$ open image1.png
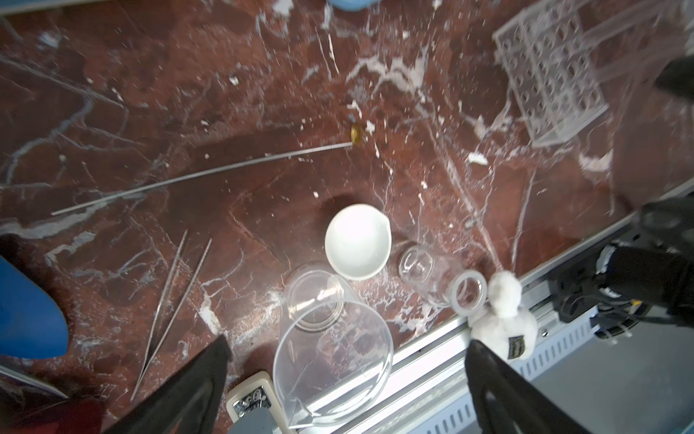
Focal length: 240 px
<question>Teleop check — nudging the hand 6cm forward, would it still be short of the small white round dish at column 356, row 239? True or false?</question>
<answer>True.</answer>
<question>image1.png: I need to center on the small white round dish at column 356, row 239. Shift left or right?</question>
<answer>right</answer>
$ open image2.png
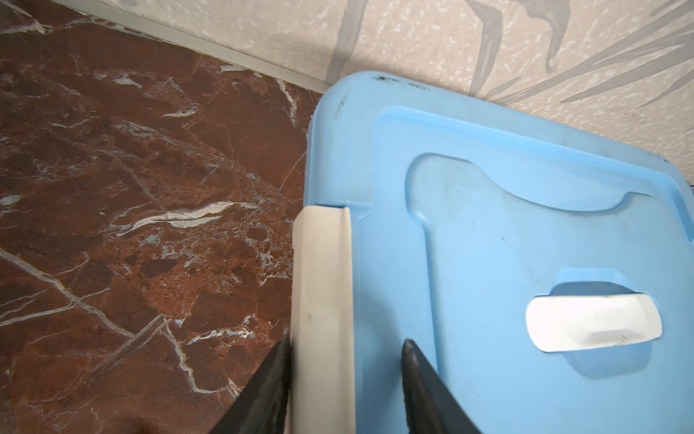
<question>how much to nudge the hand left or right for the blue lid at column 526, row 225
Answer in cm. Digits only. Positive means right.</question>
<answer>10.5</answer>
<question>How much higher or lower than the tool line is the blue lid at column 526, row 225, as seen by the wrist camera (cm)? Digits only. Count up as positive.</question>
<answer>2.0</answer>
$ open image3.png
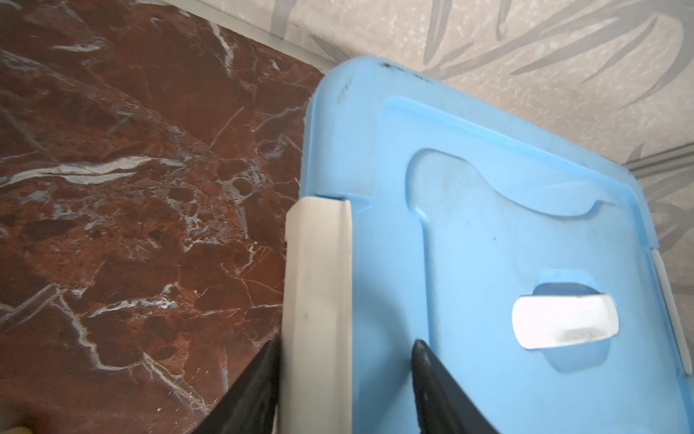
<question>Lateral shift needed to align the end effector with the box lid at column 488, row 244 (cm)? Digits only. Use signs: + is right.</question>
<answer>7.8</answer>
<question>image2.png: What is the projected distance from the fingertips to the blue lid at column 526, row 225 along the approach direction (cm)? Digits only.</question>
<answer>6.0</answer>
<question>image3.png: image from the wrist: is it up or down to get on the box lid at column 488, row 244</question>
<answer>up</answer>
